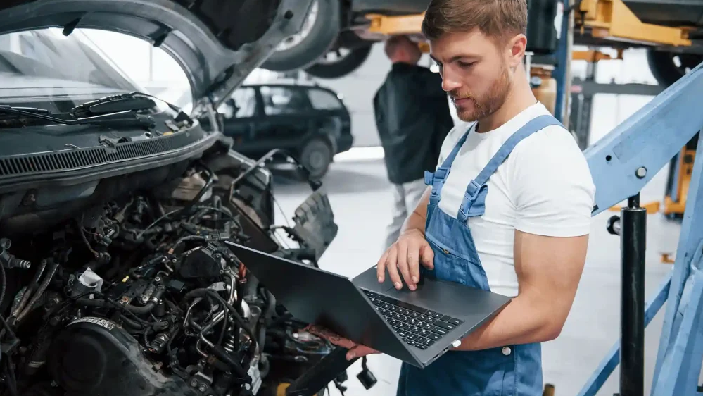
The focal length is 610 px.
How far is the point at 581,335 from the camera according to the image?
11.4 ft

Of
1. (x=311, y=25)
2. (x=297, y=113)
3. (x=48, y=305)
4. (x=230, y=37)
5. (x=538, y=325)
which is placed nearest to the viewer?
(x=538, y=325)

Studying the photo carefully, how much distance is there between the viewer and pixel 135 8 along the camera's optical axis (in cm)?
229

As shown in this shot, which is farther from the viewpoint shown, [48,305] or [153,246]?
[153,246]

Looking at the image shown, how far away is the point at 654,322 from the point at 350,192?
157 inches

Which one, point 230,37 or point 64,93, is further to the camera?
point 230,37

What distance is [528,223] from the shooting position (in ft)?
3.96

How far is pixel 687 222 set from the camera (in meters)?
2.00

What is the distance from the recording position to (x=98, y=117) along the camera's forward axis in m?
1.97

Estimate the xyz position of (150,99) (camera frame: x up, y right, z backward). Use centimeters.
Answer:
(39, -80, -242)

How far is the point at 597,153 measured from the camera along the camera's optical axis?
173cm

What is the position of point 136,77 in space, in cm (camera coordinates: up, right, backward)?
(53, -96, -271)

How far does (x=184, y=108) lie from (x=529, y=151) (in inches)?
79.9

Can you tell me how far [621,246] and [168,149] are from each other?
5.09ft

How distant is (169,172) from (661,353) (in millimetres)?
1867

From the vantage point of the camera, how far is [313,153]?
23.9 ft

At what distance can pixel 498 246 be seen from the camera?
131 cm

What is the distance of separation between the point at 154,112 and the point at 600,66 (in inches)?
389

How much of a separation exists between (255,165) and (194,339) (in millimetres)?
1070

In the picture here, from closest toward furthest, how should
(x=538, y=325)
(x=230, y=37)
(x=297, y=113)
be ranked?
(x=538, y=325)
(x=230, y=37)
(x=297, y=113)

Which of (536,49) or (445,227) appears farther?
(536,49)

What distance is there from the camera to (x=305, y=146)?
7.23 metres

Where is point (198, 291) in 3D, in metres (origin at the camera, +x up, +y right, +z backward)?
(-0.29, -0.47, -1.88)
